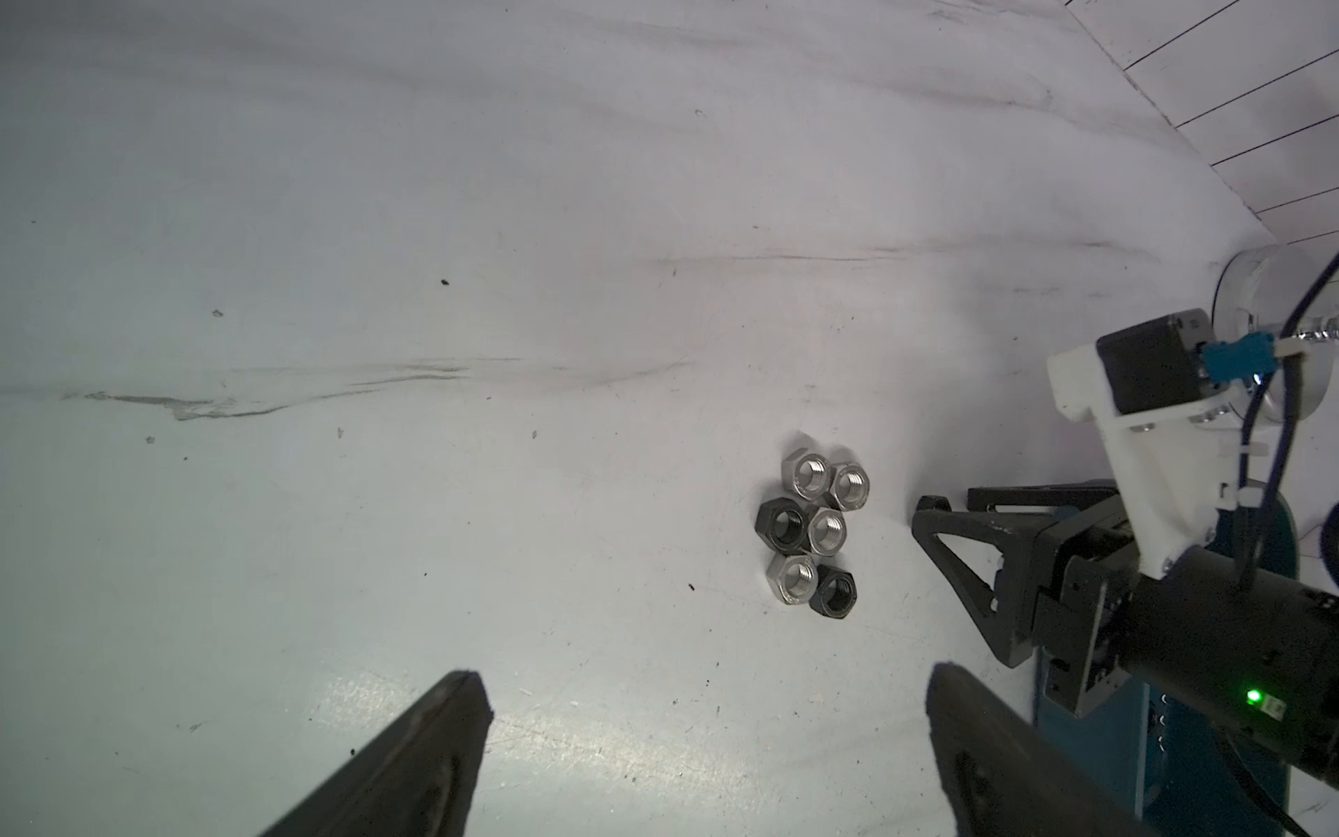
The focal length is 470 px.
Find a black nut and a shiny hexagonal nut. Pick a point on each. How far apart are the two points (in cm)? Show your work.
Black nut: at (783, 521), depth ≈ 24.9 cm
Shiny hexagonal nut: at (806, 472), depth ≈ 25.5 cm
Difference across the image ≈ 2.7 cm
Depth difference = 25.5 − 24.9 = 0.6 cm
Straight-line distance = √(difference across the image² + depth difference²) = √(2.7² + 0.6²) = 2.8 cm
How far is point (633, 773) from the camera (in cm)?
22.0
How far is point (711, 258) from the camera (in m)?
0.238
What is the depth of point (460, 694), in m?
0.083
